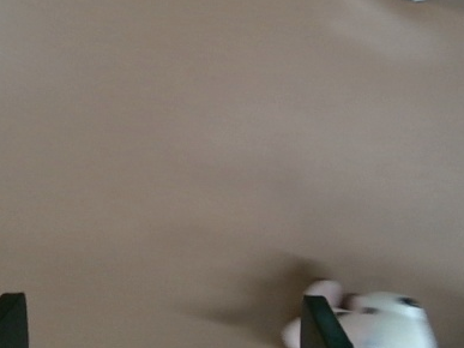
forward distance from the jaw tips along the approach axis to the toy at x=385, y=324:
28 centimeters
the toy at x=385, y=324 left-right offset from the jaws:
Right by 20 centimeters
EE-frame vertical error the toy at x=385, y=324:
Down by 14 centimeters
